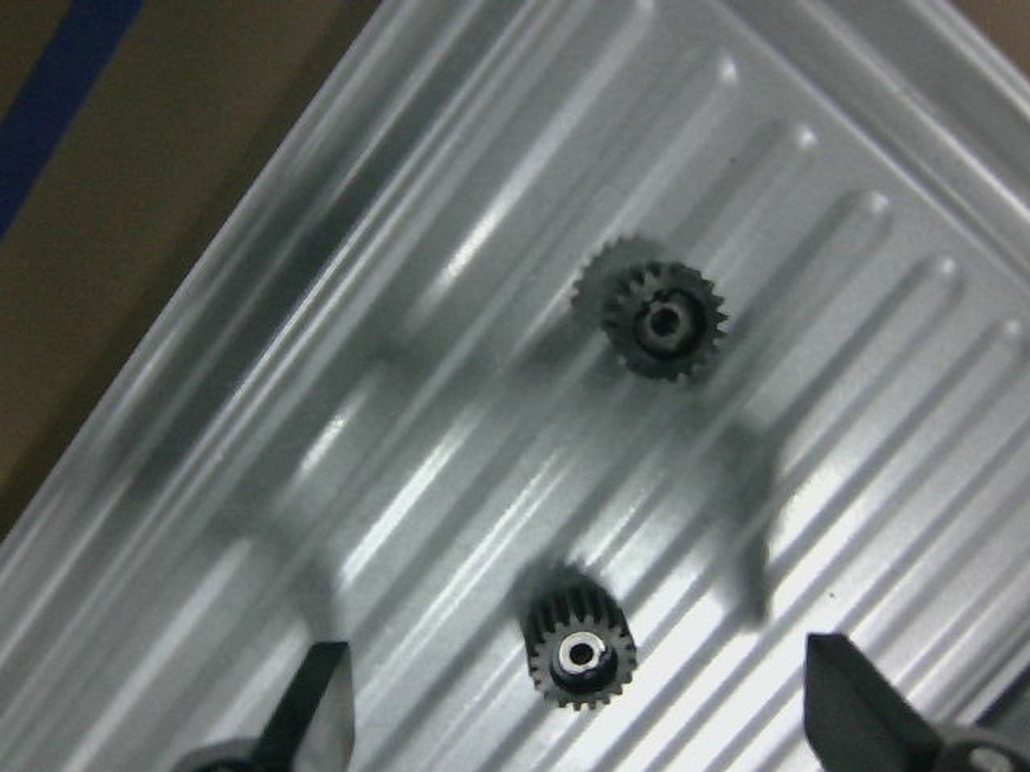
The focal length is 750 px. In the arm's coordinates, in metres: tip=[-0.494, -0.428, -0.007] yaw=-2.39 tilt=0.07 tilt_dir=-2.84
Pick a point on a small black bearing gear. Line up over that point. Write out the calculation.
Small black bearing gear: pixel (581, 647)
Spot straight below the gripper: (573, 655)
Error right in the image ≈ 0.000 m
Error up in the image ≈ 0.008 m
Image right, in the arm's axes = (cos(yaw), sin(yaw)) = (cos(-2.39), sin(-2.39)) = (-0.731, -0.683)
Image up, in the arm's axes = (-sin(yaw), cos(yaw)) = (0.683, -0.731)
Move = error right × image right + error up × image up = 0.000 × (-0.731, -0.683) + 0.008 × (0.683, -0.731) = (0.005, -0.006) m
Goal = tip + move = (-0.494, -0.428) + (0.005, -0.006) = (-0.489, -0.434) m
Distance to move = √(0.005² + (-0.006)²) = 0.008 m
Lined up already (within 0.02 m)? 0.008 < 0.02, so yes
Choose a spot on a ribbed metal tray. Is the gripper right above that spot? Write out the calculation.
Ribbed metal tray: pixel (366, 425)
Spot straight below the gripper: (573, 655)
Error right in the image ≈ -0.041 m
Error up in the image ≈ 0.053 m
Image right, in the arm's axes = (cos(yaw), sin(yaw)) = (cos(-2.39), sin(-2.39)) = (-0.731, -0.683)
Image up, in the arm's axes = (-sin(yaw), cos(yaw)) = (0.683, -0.731)
Move = error right × image right + error up × image up = -0.041 × (-0.731, -0.683) + 0.053 × (0.683, -0.731) = (0.066, -0.011) m
Goal = tip + move = (-0.494, -0.428) + (0.066, -0.011) = (-0.428, -0.439) m
Distance to move = √(0.066² + (-0.011)²) = 0.067 m
Lined up (within 0.02 m)? 0.067 ≥ 0.02, so no
